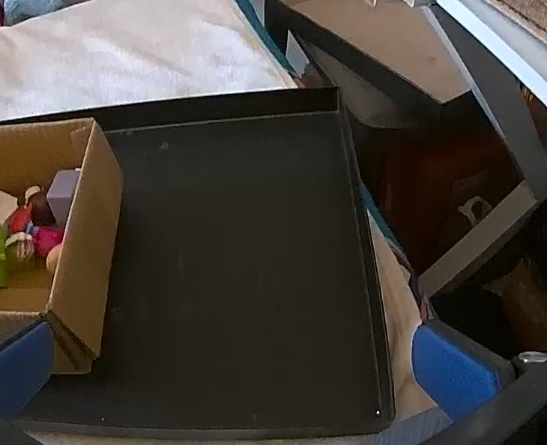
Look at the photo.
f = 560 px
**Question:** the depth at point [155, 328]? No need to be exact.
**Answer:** 439 mm

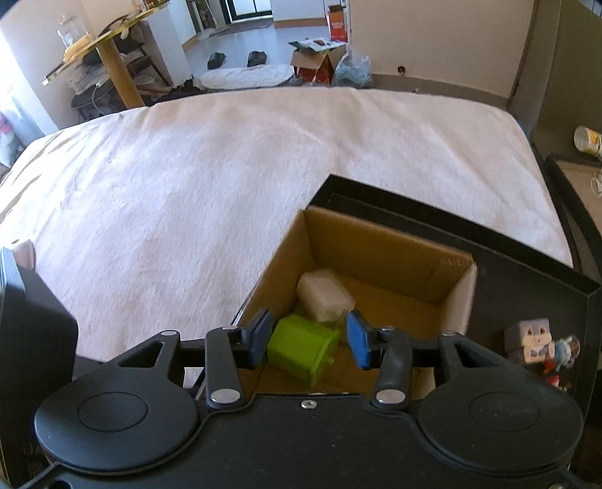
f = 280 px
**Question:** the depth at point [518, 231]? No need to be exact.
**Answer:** 296 mm

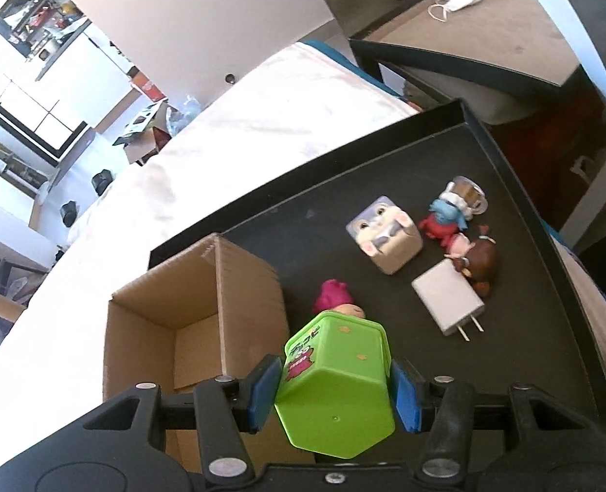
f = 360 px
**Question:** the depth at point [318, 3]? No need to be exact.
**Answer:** 1354 mm

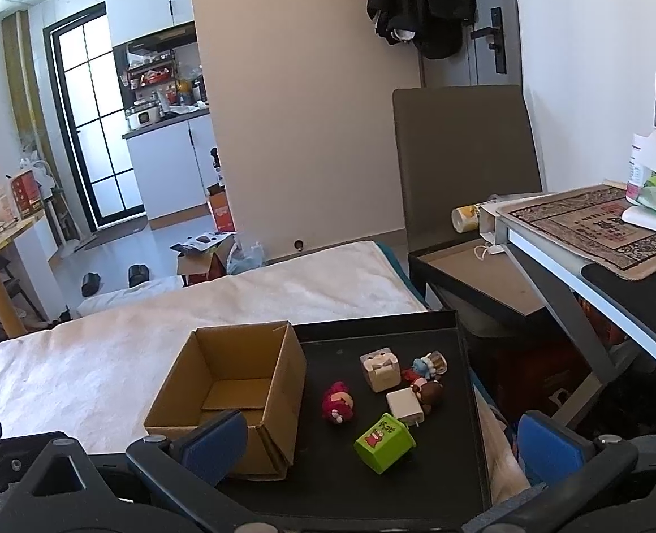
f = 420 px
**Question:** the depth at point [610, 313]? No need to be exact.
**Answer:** 287 mm

